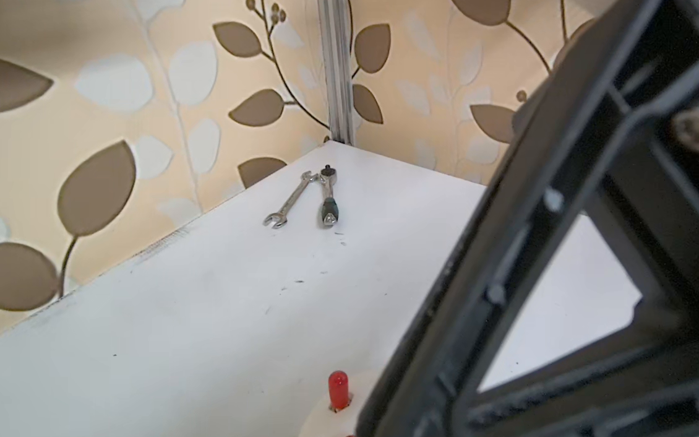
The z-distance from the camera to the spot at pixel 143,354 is 45 cm.
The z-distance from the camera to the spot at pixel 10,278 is 52 cm.
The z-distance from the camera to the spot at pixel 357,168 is 73 cm.
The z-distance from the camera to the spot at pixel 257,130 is 72 cm.
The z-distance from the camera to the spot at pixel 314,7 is 75 cm.
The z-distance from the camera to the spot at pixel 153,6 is 56 cm.
